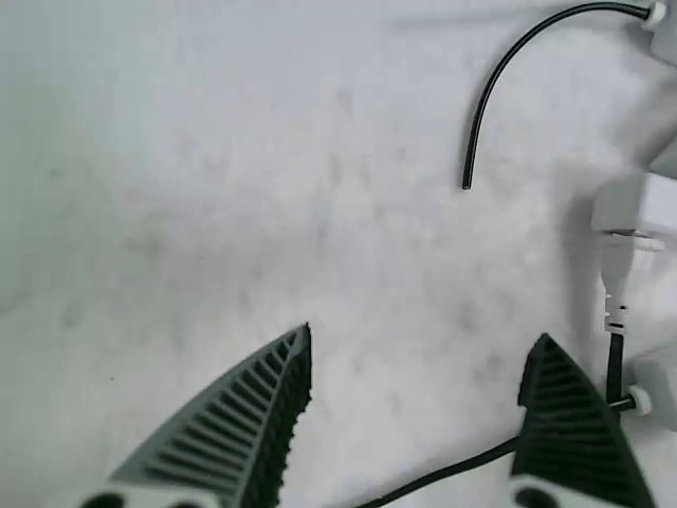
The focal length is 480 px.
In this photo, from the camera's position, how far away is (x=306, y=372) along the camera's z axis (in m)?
0.12

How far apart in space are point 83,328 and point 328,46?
0.16 metres

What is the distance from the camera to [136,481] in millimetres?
78

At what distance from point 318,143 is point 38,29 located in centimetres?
13.2

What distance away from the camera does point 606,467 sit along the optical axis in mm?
80

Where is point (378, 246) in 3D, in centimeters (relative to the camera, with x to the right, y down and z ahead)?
(1.6, -0.3, 20.0)

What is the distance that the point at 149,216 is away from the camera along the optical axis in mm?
198

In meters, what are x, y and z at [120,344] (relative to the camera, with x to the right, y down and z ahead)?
(-0.087, 0.036, 0.190)

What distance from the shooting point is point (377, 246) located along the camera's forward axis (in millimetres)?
200

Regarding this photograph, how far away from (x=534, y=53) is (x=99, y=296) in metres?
0.21

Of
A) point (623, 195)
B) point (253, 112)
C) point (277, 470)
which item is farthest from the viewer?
point (253, 112)

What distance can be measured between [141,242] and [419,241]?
4.52 inches

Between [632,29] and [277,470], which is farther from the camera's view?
[632,29]

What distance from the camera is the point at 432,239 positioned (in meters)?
0.20

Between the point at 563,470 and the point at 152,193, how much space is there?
17.6cm

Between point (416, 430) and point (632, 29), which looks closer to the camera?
point (416, 430)

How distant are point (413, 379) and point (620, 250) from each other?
94 millimetres

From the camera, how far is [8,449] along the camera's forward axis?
184mm

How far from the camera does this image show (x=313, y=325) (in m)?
0.20

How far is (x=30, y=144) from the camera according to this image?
0.20m

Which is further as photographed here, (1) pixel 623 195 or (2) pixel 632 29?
(2) pixel 632 29

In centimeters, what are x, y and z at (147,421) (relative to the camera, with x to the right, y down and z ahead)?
(-7.5, 6.5, 18.7)

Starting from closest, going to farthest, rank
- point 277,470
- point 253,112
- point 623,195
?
point 277,470 → point 623,195 → point 253,112
